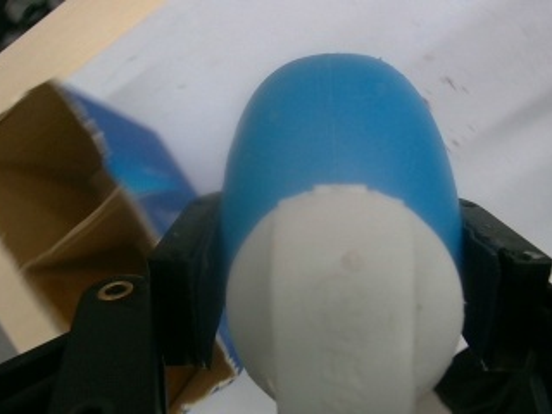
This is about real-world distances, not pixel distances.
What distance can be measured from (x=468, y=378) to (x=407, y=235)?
0.533m

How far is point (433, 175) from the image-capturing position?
0.081 m

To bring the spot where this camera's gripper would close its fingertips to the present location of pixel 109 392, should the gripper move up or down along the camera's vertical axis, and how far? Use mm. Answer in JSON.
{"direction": "down", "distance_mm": 18}

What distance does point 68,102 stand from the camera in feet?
0.989

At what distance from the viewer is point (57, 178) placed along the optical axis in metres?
0.381

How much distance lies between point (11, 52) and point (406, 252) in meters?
0.578

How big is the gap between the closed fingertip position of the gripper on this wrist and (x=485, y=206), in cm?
34.0

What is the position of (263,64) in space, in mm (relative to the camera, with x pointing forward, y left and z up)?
(416, 14, 158)

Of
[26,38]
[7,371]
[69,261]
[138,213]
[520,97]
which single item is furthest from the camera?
[26,38]

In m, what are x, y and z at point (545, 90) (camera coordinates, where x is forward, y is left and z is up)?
(0.375, -0.281, 0.121)

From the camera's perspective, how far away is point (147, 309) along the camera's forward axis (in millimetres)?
67

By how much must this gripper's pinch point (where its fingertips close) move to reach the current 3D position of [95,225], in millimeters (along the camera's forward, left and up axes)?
(173, 149, -6)

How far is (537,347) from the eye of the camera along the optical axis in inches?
2.79

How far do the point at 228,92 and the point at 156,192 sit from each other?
164mm

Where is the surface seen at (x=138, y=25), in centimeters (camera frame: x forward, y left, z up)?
(43.6, 15.7, 21.0)

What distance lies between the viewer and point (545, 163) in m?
0.375

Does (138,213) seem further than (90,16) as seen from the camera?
No

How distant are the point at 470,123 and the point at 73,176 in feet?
1.395

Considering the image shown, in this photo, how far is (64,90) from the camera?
27.8 cm

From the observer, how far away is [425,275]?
65mm

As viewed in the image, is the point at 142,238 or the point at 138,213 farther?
the point at 142,238

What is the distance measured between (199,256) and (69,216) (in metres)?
0.339

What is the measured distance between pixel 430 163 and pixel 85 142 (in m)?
0.365

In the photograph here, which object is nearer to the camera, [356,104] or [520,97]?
[356,104]

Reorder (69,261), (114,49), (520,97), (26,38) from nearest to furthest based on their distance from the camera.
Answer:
1. (69,261)
2. (520,97)
3. (114,49)
4. (26,38)

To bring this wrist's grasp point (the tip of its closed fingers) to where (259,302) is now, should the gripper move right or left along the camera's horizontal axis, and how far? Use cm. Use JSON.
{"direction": "left", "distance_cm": 1.7}

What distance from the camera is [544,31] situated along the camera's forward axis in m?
0.375
